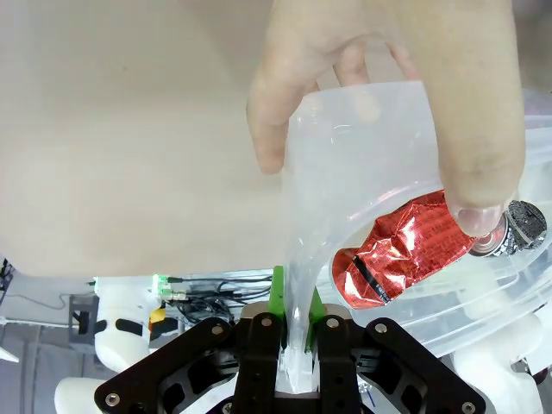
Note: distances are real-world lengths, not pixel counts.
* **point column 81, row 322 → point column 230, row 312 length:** 204.6 cm.
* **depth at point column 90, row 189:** 32.2 cm.
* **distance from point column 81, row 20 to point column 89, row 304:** 263.8 cm.
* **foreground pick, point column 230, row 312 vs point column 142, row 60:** Point column 142, row 60.
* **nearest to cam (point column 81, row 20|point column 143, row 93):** Point column 81, row 20.
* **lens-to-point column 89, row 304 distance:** 221.6 cm.
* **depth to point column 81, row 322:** 214.0 cm.
